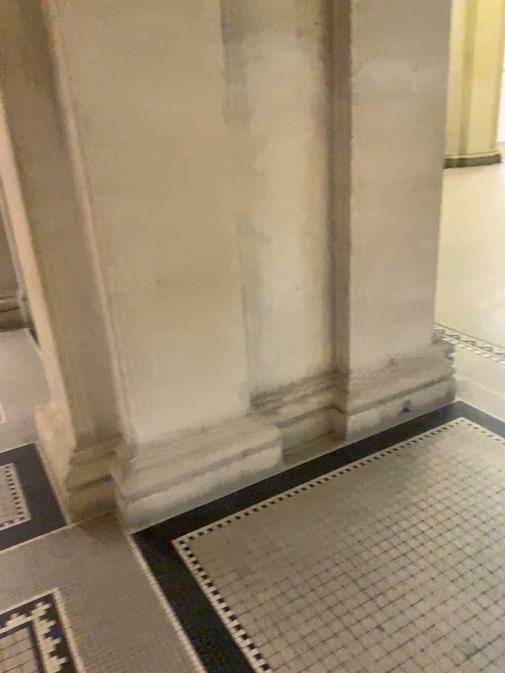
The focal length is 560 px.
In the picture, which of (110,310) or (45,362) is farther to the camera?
(45,362)

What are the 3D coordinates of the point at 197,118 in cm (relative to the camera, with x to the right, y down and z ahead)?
(-19, -73, 194)

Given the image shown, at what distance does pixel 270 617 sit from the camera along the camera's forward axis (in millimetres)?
1761

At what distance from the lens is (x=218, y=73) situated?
1951 mm

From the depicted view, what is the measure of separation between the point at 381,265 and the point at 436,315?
5.69ft

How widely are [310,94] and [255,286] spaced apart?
0.81m

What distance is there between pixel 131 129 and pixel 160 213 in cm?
29

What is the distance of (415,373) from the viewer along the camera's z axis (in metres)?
2.85

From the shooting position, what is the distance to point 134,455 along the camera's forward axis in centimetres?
218

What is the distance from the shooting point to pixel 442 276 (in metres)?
4.78

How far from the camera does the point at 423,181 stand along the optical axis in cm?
256

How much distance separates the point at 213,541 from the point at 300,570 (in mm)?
354

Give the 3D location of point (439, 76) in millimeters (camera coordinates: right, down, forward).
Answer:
(818, -1102, 2434)

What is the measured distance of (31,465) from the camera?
2451 millimetres

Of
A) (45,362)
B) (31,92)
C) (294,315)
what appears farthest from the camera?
(294,315)

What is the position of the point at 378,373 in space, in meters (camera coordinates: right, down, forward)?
(0.63, 0.22, 2.76)

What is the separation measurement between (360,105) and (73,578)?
2.11m

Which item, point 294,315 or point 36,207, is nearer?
point 36,207

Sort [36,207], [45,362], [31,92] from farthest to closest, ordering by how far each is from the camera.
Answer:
[45,362]
[36,207]
[31,92]

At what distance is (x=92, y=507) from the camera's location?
2.27 m

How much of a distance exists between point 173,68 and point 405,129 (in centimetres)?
108

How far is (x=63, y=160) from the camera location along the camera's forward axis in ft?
6.17

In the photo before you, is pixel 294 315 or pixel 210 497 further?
pixel 294 315
